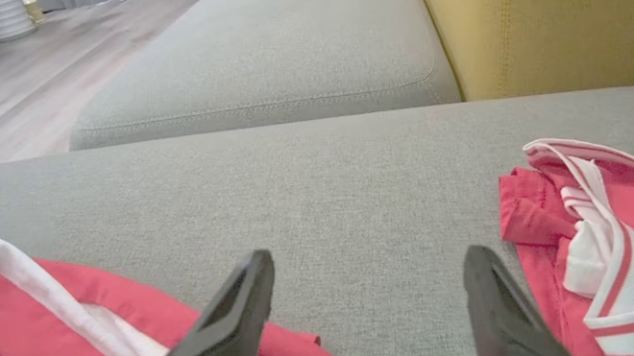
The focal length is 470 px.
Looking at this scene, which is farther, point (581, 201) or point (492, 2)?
point (492, 2)

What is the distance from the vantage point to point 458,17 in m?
0.66

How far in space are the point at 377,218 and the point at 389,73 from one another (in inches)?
14.83

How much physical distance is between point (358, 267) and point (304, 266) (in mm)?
33

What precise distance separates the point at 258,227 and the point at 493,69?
1.273 feet

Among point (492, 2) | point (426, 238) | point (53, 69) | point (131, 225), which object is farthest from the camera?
point (53, 69)

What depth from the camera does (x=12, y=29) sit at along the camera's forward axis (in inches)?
129.19

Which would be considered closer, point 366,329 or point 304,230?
point 366,329

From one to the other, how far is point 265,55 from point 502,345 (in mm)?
677

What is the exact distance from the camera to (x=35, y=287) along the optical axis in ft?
0.84

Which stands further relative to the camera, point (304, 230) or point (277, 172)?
point (277, 172)

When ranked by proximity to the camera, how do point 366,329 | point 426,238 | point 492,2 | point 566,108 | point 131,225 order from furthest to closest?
point 492,2 > point 566,108 > point 131,225 > point 426,238 > point 366,329

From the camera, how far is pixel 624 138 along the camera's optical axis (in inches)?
13.15

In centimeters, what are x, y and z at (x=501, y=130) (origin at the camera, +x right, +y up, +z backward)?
(15.0, 3.9, -37.7)

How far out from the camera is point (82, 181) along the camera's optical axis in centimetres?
43.8

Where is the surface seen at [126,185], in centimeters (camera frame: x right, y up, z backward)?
(-15.7, -0.7, -40.9)

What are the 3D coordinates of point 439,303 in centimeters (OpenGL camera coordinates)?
(6.2, -6.4, -23.3)

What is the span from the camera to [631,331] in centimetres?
17.5

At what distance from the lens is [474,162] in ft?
1.10

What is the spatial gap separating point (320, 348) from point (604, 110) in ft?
1.07

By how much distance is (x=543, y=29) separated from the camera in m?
0.51

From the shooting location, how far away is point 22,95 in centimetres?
214.5

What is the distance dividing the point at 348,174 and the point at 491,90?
1.036 ft
